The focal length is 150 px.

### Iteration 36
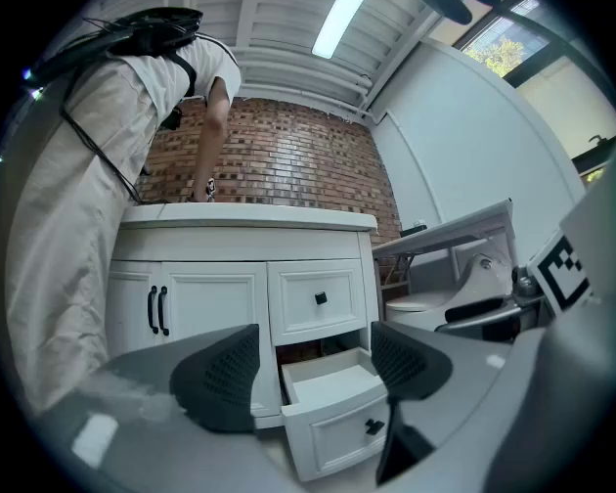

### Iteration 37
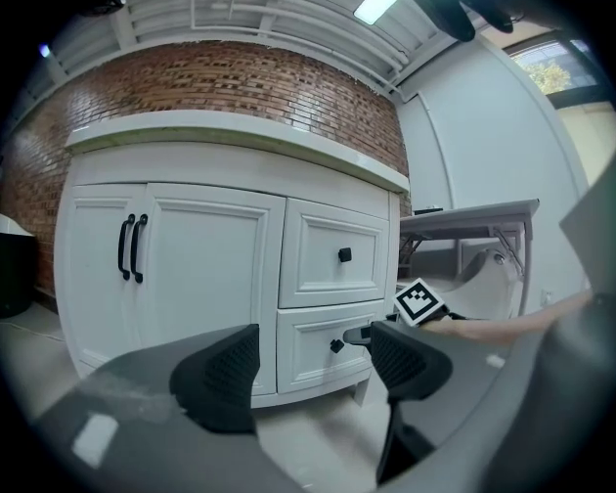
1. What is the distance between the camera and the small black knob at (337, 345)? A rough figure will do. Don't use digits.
thirty centimetres
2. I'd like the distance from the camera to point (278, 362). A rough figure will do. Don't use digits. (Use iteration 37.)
twenty-seven centimetres
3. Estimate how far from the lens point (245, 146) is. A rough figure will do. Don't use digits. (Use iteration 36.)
one hundred centimetres
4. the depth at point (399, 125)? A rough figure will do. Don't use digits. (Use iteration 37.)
one hundred seventeen centimetres
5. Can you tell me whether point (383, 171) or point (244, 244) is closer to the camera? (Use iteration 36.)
point (244, 244)
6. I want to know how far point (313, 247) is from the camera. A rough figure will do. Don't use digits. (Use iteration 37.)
thirty-one centimetres
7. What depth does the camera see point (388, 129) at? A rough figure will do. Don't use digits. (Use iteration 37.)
one hundred nine centimetres
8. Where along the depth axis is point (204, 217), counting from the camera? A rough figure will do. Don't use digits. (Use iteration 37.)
twenty-three centimetres
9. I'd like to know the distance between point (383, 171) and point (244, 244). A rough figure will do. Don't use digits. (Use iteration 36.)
one hundred fifty-five centimetres
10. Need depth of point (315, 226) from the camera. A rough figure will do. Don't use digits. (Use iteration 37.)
thirty-one centimetres
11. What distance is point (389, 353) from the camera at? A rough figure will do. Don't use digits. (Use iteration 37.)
six centimetres
